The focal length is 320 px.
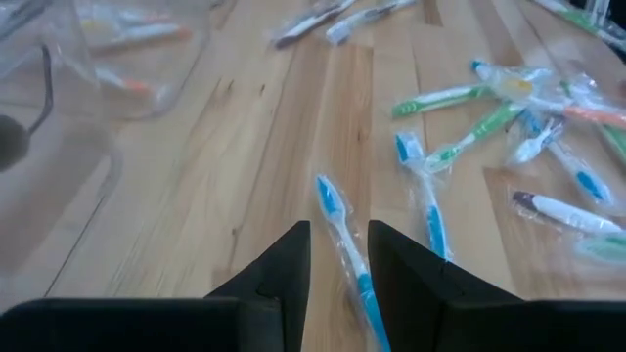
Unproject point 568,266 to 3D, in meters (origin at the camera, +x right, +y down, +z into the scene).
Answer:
(0.160, 0.055, 0.198)

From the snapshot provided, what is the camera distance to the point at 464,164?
0.241 metres

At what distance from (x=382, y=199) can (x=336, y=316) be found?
0.269ft

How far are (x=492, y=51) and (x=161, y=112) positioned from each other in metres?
0.358

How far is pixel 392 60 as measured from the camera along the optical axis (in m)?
0.320

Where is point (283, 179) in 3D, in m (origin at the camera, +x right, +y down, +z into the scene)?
(-0.021, 0.000, 0.210)

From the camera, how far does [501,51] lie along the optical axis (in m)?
0.366

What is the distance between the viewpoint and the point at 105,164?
0.197 m

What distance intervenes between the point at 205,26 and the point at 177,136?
0.497 feet

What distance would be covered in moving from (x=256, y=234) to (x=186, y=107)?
0.398 ft

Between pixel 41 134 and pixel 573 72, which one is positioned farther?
pixel 573 72

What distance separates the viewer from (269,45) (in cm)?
30.6

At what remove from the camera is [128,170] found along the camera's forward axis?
0.198 metres

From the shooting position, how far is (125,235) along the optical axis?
17.2 centimetres

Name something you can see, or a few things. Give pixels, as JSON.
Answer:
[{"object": "blue toothbrush", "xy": [366, 285]}]

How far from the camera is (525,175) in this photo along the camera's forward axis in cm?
24.3

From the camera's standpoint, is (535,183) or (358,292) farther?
(535,183)

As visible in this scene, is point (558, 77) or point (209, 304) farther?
point (558, 77)
